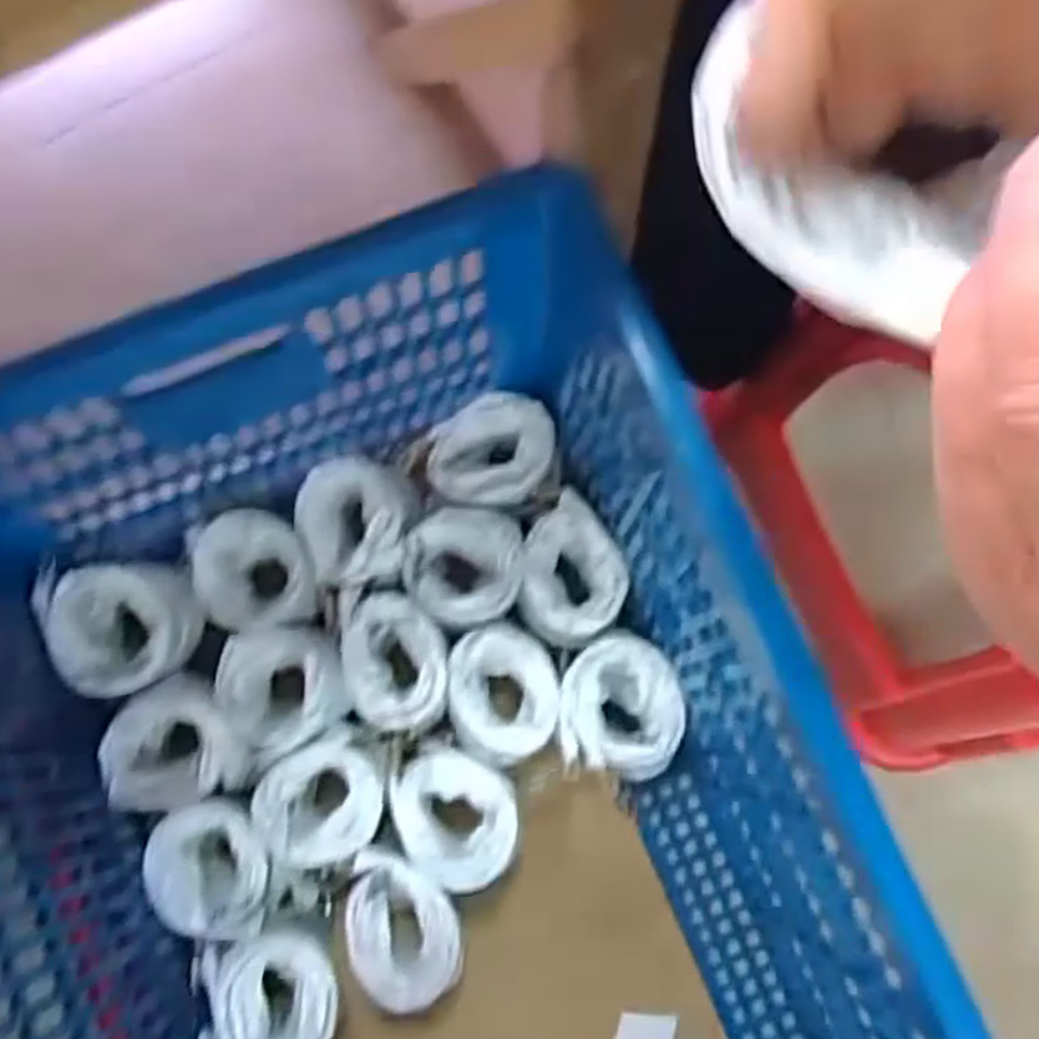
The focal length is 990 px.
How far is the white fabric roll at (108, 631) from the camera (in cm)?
82.1
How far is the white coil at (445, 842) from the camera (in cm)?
77.7
